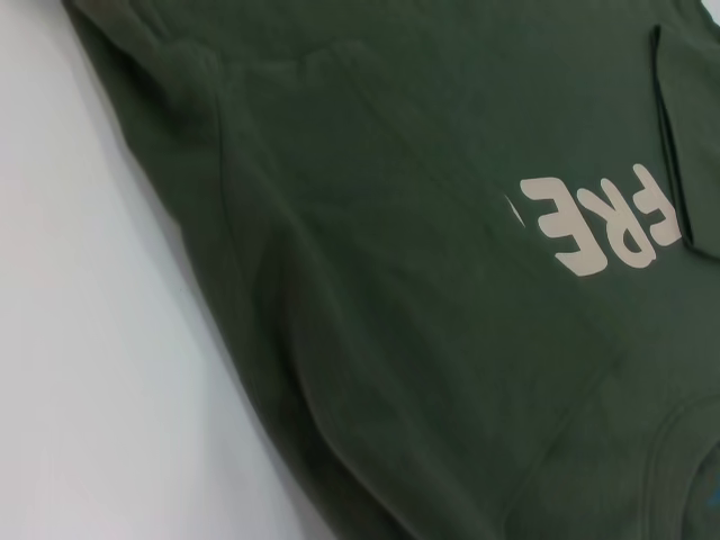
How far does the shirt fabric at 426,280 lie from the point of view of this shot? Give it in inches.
about 10.5 inches
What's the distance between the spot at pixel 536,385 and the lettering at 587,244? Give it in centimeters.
about 9.3 centimeters
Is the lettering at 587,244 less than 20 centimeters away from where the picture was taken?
nope
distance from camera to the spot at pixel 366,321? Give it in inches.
about 9.5 inches
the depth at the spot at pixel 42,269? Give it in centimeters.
about 20.7 centimeters
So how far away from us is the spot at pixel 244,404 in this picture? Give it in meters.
about 0.218 meters
